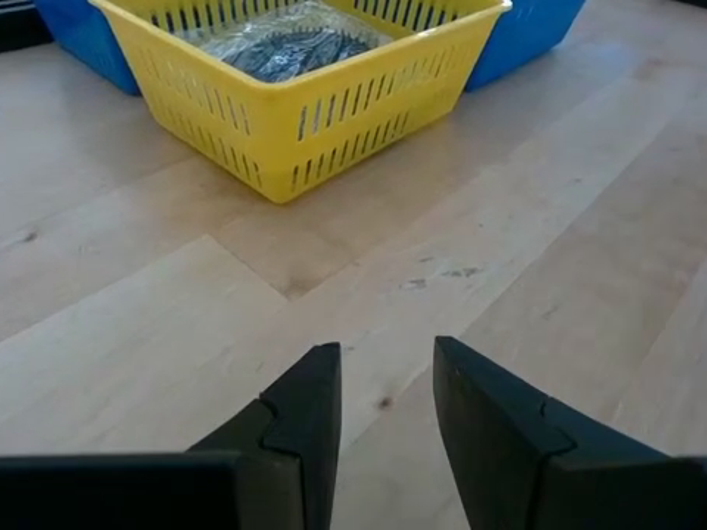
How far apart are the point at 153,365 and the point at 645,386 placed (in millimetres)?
155

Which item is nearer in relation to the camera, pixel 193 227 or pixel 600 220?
pixel 193 227

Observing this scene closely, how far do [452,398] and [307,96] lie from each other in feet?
0.394

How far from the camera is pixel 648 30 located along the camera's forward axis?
0.418 meters

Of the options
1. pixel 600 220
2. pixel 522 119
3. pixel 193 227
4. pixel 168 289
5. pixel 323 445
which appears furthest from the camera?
pixel 522 119

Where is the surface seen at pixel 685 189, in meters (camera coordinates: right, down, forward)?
(0.166, -0.038, 0.241)

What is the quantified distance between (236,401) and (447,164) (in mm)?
155

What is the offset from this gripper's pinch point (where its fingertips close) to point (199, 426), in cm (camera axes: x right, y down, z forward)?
(-5.0, 2.5, 2.1)

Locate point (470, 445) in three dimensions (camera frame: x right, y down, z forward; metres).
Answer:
(0.020, 0.032, 0.084)

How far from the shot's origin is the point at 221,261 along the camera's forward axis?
0.176m

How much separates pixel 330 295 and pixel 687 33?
0.448m

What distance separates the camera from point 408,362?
0.152m

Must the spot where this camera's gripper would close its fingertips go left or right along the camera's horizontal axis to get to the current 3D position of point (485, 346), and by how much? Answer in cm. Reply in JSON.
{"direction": "right", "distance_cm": 3.7}

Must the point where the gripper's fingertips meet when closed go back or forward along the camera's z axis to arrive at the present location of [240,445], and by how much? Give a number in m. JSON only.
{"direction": "back", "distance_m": 0.049}

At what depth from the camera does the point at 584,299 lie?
18.0 centimetres

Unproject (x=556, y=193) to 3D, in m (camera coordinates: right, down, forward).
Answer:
(0.095, -0.034, 0.227)

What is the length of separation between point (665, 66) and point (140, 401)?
41.5cm

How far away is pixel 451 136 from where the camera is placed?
0.257 metres

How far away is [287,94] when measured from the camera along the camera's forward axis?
0.162m

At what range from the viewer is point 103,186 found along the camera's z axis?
200 mm

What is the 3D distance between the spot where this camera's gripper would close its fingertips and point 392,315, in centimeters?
5.6

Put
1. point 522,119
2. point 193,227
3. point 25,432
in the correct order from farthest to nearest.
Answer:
point 522,119 → point 193,227 → point 25,432

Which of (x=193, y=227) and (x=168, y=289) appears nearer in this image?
(x=168, y=289)

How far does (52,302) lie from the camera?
15.4 cm

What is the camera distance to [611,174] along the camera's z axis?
0.245 metres

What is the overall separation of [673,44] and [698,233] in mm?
270

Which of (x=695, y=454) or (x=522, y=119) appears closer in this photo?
(x=695, y=454)
